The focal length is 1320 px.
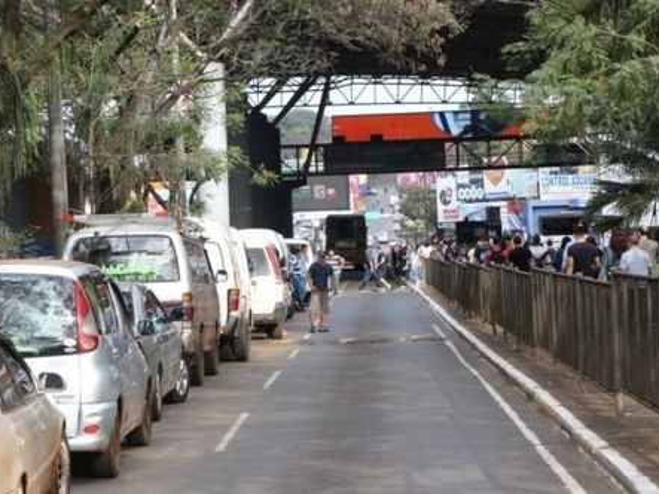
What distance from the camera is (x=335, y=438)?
41.4 feet

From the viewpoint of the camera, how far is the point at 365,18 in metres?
25.0

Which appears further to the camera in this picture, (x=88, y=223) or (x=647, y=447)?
(x=88, y=223)

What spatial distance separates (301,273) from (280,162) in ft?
96.7

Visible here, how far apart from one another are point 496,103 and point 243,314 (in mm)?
5520

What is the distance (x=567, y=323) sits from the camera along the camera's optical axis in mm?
15900

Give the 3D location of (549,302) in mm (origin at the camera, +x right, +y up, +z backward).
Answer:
(2937, -744, -17549)

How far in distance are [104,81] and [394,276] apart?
41363 mm

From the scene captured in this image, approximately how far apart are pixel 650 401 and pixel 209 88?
23.1 m

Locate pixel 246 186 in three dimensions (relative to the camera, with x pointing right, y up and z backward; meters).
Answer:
(-3.45, 2.49, -54.44)

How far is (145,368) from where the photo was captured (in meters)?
12.1

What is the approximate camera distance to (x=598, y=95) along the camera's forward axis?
1621cm

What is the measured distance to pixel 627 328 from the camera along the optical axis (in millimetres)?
12283

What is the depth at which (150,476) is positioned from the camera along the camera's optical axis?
10671 millimetres

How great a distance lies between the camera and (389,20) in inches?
998

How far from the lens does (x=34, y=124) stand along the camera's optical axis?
54.3 ft

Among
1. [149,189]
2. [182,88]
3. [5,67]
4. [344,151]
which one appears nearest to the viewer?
[5,67]

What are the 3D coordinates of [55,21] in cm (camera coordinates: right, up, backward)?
(-408, 336, -1962)

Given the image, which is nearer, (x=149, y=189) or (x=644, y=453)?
(x=644, y=453)

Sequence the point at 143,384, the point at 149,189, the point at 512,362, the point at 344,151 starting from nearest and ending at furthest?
1. the point at 143,384
2. the point at 512,362
3. the point at 149,189
4. the point at 344,151

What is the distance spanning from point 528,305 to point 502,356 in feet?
4.26

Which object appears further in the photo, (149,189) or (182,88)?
(149,189)

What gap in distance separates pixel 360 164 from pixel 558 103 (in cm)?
5610
